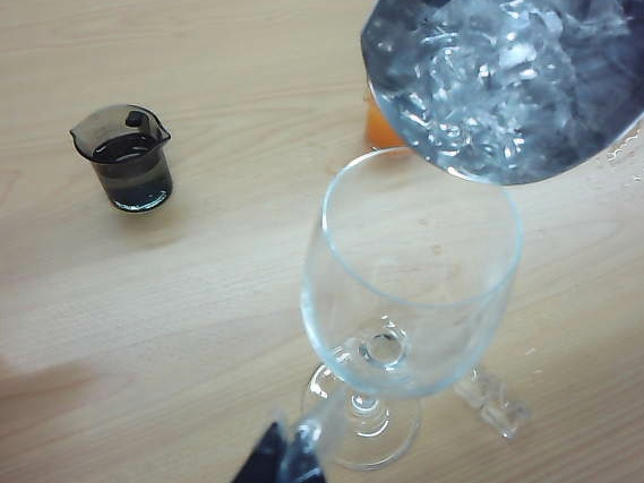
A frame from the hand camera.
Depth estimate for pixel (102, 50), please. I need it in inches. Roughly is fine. 20 inches.
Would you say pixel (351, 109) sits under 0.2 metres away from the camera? No.
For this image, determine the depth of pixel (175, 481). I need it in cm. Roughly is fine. 30 centimetres.
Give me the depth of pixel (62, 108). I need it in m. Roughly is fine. 0.47 metres.
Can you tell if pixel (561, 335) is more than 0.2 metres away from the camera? Yes.
